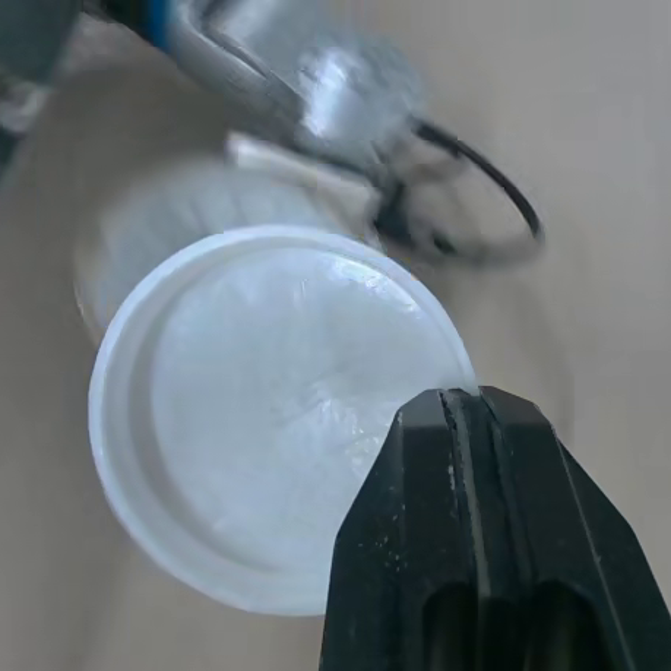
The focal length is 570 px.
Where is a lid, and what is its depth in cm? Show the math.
Location: (266, 440)
Edge pixels: (147, 553), (359, 243)
Apparent size = √((359 - 147)² + (553 - 243)²) = 376 px
Real size ≈ 6.5 cm
Distance = focal length · real size / apparent size = 570 · 6.5 / 376 = 9.9 cm
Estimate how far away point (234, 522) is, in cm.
10.2
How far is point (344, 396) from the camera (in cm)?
11.1
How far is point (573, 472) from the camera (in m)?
0.070
